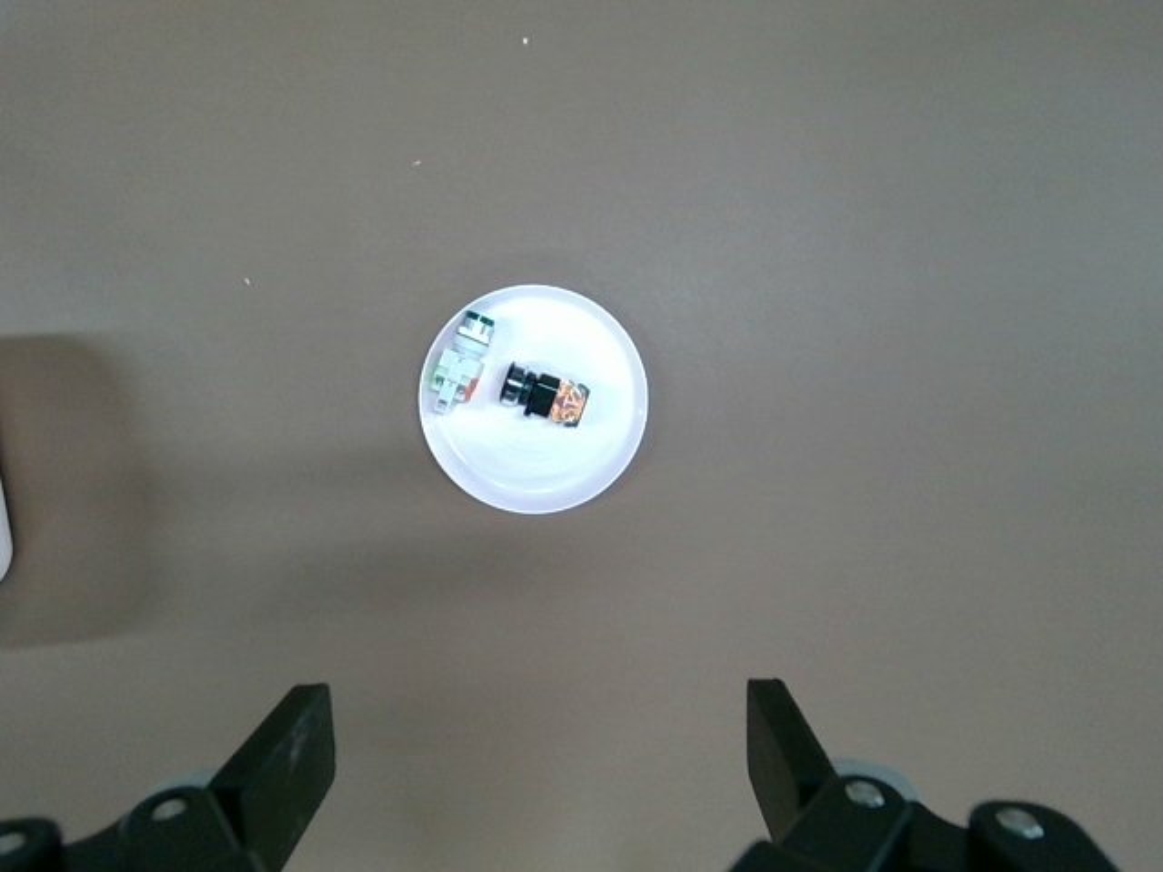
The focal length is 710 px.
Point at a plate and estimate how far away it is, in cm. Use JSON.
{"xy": [527, 464], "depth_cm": 58.7}
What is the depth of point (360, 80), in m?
0.55
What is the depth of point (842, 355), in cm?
58.7
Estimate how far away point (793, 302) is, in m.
0.58
